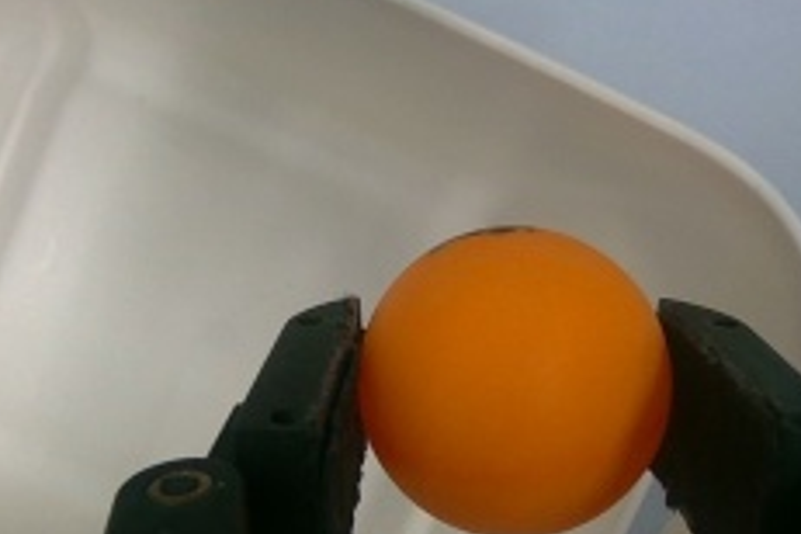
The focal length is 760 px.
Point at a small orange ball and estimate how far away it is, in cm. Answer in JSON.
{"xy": [518, 376], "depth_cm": 7.7}
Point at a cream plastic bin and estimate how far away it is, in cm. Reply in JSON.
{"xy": [95, 133], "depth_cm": 26.4}
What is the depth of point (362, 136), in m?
0.252
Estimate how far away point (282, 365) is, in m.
0.084
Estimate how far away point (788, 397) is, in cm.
7.4
